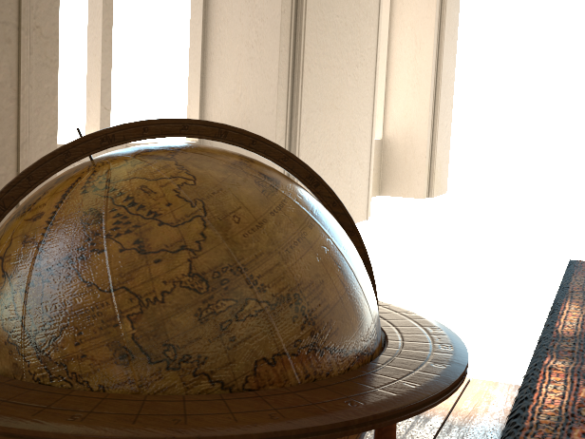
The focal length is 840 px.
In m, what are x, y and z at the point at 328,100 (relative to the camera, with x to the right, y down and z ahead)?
(0.45, -1.49, 10.54)

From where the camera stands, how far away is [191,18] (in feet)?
31.0

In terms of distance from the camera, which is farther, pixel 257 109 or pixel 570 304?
pixel 257 109

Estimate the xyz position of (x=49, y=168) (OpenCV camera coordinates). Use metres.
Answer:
(-0.49, -0.10, 1.72)

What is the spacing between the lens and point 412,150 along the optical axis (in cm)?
1673

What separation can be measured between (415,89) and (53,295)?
51.2ft

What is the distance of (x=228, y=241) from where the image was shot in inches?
60.2

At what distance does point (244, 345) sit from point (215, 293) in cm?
10

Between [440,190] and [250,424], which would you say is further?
[440,190]

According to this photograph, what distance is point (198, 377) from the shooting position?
1442 millimetres

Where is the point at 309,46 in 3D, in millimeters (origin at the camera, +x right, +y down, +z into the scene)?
(195, -2006, 9747)

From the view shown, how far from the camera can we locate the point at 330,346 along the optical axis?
5.17 feet

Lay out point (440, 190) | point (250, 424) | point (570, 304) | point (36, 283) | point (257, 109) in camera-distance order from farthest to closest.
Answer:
point (440, 190) > point (257, 109) > point (570, 304) > point (36, 283) > point (250, 424)

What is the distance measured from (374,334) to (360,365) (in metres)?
0.10

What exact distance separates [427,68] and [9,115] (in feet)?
40.6

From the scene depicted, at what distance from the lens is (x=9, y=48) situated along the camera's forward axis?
16.7ft

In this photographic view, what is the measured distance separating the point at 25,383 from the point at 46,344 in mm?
72

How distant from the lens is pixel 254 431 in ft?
4.21

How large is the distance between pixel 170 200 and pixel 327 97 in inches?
358

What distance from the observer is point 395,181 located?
1690 cm

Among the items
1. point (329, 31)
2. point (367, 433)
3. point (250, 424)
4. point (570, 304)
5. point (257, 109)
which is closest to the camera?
point (250, 424)

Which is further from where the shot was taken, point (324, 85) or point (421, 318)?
point (324, 85)

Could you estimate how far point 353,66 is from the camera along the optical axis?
37.4ft
